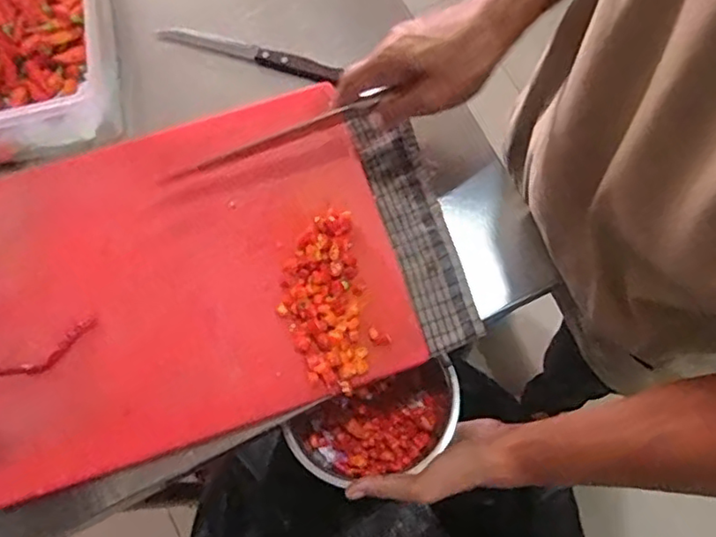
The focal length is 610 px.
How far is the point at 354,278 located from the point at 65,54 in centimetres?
35.7

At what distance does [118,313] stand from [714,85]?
0.475m

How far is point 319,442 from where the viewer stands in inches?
23.23

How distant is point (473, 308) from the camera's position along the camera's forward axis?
549 mm

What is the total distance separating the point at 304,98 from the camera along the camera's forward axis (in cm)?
60.1

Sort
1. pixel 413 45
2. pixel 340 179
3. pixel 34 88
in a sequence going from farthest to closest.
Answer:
1. pixel 34 88
2. pixel 340 179
3. pixel 413 45

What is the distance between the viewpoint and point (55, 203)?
1.903 feet

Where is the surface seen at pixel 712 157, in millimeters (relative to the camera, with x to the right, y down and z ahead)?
(171, -53, 287)

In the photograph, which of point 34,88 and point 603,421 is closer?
point 603,421

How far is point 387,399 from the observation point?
0.607 m

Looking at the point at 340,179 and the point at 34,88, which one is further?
the point at 34,88

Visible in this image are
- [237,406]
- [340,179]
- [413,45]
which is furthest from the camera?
[340,179]

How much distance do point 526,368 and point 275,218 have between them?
2.550 feet

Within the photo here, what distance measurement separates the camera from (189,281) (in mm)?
562

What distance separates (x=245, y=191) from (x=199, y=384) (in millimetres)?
180

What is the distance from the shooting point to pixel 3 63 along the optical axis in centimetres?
62.2

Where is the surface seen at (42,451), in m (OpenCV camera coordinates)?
(-0.256, 0.153, 0.516)

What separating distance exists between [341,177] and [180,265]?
166 mm

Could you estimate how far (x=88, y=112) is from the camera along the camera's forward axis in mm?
619

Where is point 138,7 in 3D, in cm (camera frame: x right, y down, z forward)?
(-21.8, -26.0, 67.3)

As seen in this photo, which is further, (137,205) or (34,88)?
(34,88)

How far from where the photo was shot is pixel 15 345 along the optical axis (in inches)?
21.39

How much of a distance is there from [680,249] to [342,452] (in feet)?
1.188
